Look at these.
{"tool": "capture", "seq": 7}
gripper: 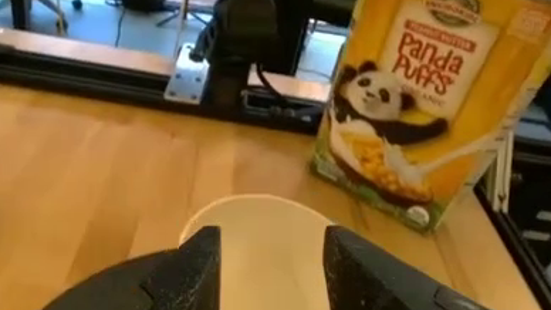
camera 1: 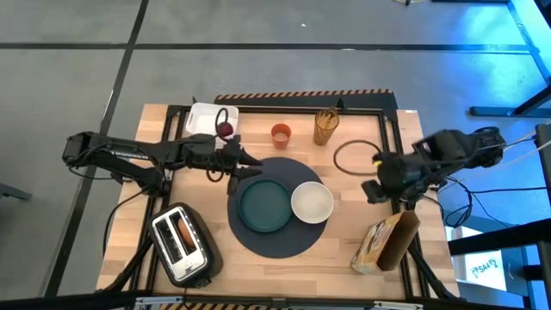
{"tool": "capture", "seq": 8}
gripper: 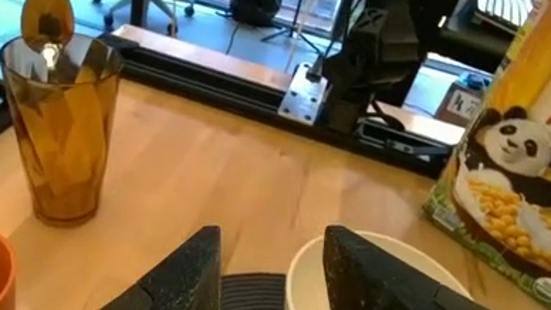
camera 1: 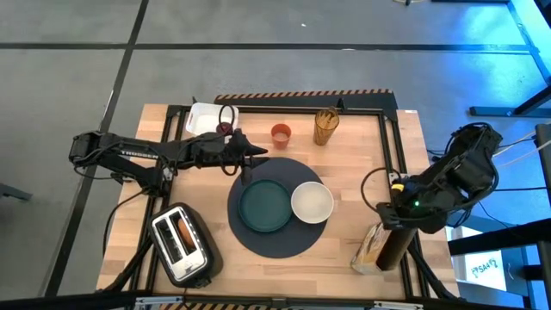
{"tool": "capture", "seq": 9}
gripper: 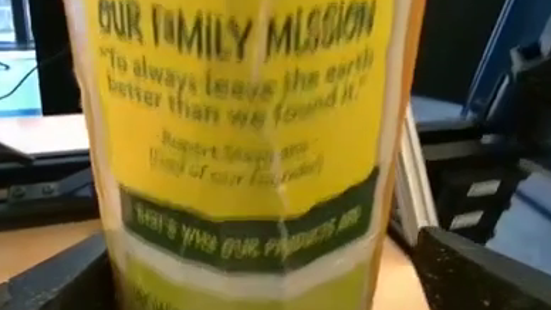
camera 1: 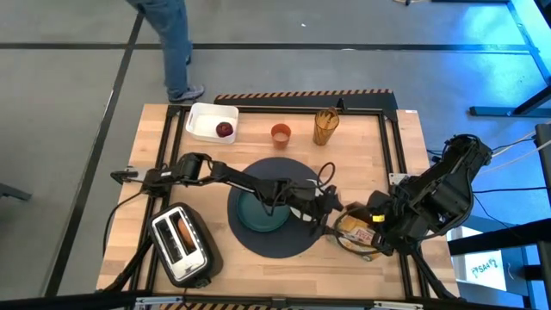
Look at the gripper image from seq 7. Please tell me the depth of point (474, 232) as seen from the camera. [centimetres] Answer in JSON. {"result_cm": 57.9}
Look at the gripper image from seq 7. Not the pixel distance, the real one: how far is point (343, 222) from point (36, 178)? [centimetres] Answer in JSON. {"result_cm": 34.5}
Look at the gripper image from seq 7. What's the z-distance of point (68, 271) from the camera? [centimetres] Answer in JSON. {"result_cm": 39.2}
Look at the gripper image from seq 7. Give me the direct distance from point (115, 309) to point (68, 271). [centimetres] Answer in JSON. {"result_cm": 37.5}
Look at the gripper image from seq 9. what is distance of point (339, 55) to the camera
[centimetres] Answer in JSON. {"result_cm": 6.4}
